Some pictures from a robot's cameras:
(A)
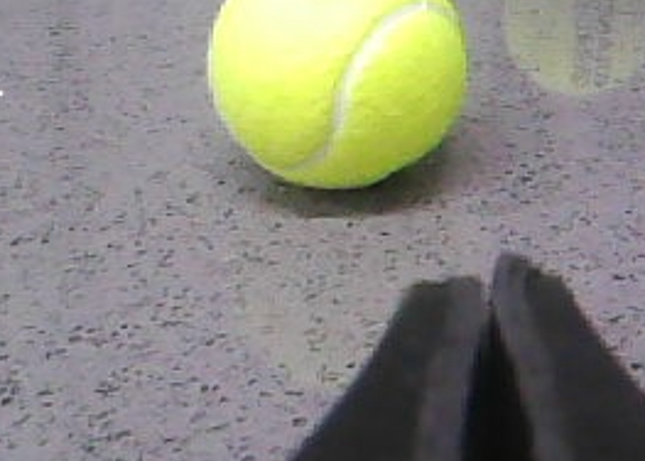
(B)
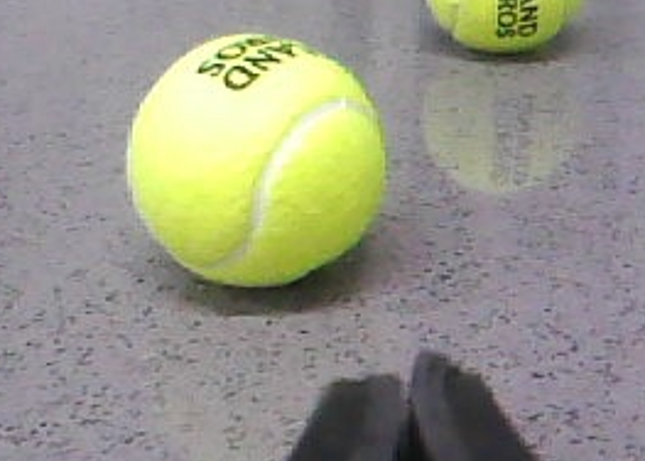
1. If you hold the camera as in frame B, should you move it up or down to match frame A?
Down.
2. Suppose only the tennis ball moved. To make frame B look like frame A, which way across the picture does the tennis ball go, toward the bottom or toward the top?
Toward the top.
